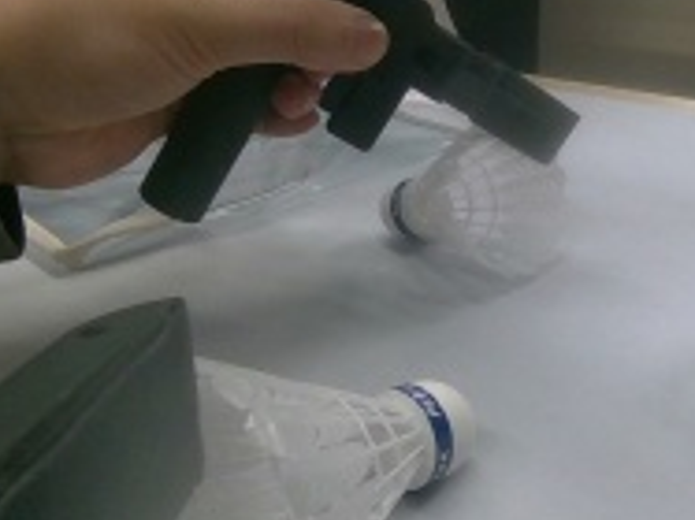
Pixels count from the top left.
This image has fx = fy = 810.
Operator: Tell me how far into the scene the spot at x=91, y=1 sits, measured from the camera.
A. 111mm
B. 985mm
C. 229mm
D. 475mm
Robot: C.
Operator: please estimate depth for the spot at x=648, y=518
A. 184mm
B. 320mm
Robot: A.
Operator: What's farther from the viewpoint: the spot at x=518, y=20 or the spot at x=678, y=391?
A. the spot at x=518, y=20
B. the spot at x=678, y=391
Robot: A.
Operator: i need the depth for the spot at x=496, y=161
A. 303mm
B. 181mm
Robot: A.
Operator: If I'm looking through this camera, how far away is the spot at x=165, y=235?
A. 223mm
B. 76mm
C. 130mm
D. 383mm
Robot: D.
Operator: please estimate depth for the spot at x=663, y=191
A. 368mm
B. 92mm
C. 184mm
Robot: A.
